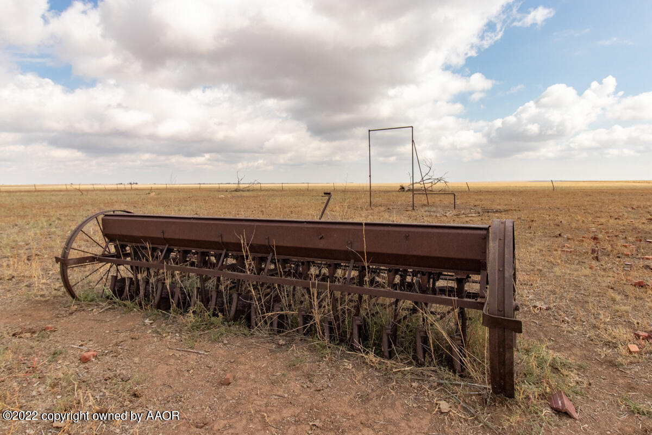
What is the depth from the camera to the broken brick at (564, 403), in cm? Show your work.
Opposite edges: (554, 393), (576, 419)
Physical size across the line of sight ≈ 27.5 cm
Apparent size = √((576 − 554)² + (419 − 393)²) = 34 px
Focal length ≈ 370 px
Depth = focal length × physical size ÷ apparent size = 370 × 27.5 ÷ 34 = 299.3 cm
